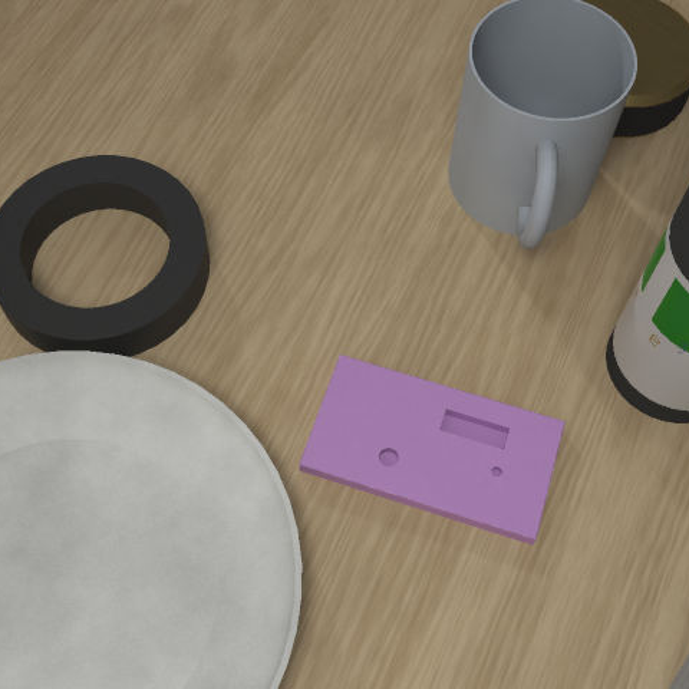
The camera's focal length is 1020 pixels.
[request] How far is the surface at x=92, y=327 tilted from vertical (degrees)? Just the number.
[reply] 90
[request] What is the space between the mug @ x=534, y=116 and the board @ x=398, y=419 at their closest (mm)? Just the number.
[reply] 78
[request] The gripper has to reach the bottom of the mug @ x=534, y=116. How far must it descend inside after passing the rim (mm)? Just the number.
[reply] 90
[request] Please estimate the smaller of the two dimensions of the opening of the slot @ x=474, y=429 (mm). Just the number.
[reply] 12
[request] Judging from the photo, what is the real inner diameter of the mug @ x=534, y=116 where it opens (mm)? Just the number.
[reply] 76
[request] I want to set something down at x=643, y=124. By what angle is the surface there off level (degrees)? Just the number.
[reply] 90
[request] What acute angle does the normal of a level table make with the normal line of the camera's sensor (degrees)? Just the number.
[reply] 28
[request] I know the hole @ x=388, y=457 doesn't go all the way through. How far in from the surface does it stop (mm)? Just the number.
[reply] 5
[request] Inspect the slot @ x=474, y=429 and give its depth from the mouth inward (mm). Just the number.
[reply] 6
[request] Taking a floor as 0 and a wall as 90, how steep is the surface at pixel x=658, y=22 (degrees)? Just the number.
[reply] 0
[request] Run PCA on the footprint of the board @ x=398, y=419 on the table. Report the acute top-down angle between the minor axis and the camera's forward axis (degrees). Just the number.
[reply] 18
